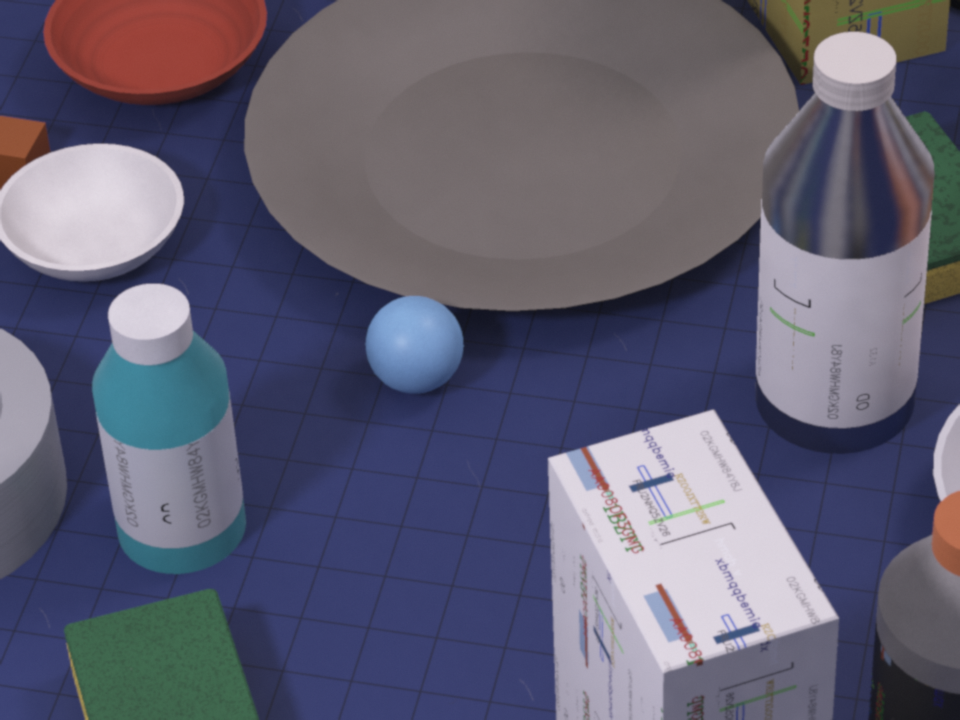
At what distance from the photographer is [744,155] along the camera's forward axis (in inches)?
53.59

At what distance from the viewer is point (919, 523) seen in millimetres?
1223

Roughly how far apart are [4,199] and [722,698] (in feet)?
1.599

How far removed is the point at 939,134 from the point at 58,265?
382 mm

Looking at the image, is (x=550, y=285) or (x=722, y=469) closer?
(x=722, y=469)

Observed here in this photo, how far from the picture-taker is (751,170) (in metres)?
1.350

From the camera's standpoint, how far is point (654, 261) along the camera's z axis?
4.304 ft

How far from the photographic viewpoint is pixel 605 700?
105.2cm

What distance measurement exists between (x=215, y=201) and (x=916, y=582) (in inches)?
17.16

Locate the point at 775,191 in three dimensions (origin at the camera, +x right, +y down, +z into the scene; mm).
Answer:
(111, -64, 1178)

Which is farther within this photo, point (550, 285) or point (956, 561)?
point (550, 285)

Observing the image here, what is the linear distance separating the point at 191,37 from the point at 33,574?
331 millimetres

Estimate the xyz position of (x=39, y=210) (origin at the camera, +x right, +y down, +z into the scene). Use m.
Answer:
(-0.192, -0.065, 1.361)

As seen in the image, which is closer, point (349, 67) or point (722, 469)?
point (722, 469)

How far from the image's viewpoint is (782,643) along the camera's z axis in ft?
3.218

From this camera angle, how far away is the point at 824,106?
1158 mm

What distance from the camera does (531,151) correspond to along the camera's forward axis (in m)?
1.384
